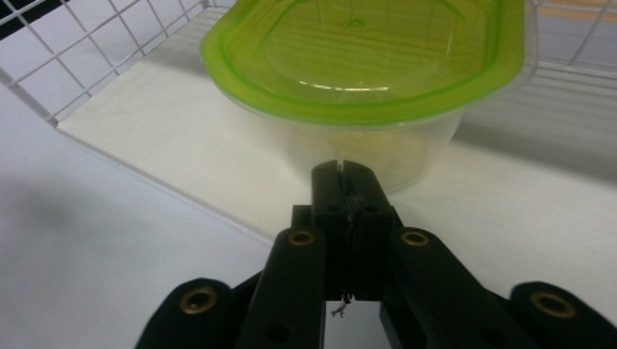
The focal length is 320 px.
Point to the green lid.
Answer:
(364, 80)

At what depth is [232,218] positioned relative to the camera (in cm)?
14.7

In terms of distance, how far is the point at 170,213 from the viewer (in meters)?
0.165

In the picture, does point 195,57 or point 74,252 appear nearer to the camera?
point 74,252

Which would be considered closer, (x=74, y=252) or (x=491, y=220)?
(x=491, y=220)

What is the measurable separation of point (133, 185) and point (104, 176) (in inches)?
0.92

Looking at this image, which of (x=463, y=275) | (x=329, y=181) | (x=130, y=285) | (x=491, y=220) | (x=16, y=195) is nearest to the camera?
(x=463, y=275)

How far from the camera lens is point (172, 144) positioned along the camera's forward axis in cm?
17.4

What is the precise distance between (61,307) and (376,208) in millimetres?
152

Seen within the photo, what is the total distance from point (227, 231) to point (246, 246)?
1.3 centimetres

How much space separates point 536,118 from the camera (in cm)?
15.0

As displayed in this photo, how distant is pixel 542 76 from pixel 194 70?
0.681 feet

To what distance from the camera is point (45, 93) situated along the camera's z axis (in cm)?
25.0

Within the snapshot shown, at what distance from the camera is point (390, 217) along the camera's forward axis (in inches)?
2.93

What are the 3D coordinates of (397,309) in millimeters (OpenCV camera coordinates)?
(20, 30, 71)

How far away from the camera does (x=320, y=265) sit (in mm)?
63

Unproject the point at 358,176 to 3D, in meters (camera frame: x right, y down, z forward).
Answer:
(0.015, 0.001, 0.092)

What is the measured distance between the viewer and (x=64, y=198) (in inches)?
7.11
